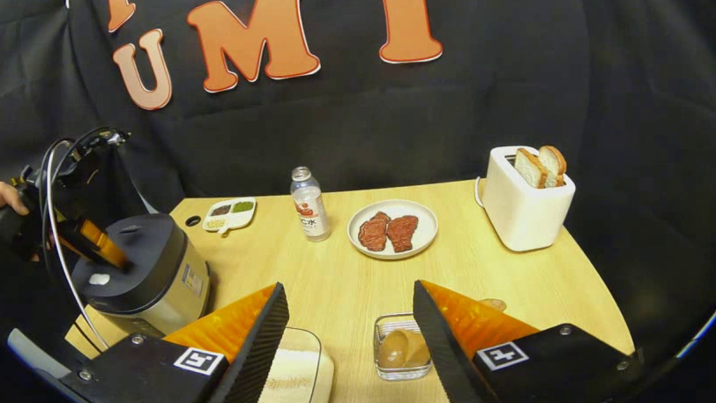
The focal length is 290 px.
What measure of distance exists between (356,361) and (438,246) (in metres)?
0.312

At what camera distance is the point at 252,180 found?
869 millimetres

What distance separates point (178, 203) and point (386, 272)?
85.9 centimetres

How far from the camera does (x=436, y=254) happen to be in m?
0.552

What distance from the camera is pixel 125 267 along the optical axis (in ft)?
1.086

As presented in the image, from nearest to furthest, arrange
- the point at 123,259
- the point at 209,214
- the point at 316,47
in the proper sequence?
1. the point at 123,259
2. the point at 316,47
3. the point at 209,214

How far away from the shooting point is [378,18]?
54.4 centimetres

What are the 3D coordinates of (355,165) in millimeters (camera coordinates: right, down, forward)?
(-6, -117, 807)

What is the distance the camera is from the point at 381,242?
596 mm

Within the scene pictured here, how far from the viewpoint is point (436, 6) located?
0.511 meters

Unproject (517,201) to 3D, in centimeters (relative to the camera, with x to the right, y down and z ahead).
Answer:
(28.4, 1.0, 45.1)

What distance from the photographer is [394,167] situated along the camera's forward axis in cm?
80.4

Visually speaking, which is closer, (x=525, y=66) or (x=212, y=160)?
(x=525, y=66)

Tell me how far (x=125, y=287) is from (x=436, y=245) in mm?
574

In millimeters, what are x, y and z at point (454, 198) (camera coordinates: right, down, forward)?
(252, -2, 713)

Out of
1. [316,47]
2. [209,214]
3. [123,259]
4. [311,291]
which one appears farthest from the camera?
[209,214]

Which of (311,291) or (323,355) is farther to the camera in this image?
(311,291)

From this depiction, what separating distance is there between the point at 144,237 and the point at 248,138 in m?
0.479

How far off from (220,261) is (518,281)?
63.8 cm

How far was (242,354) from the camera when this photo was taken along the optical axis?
8.0 centimetres

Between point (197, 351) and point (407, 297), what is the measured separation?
1.448 ft

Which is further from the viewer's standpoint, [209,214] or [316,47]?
[209,214]

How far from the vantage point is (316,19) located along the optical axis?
551mm
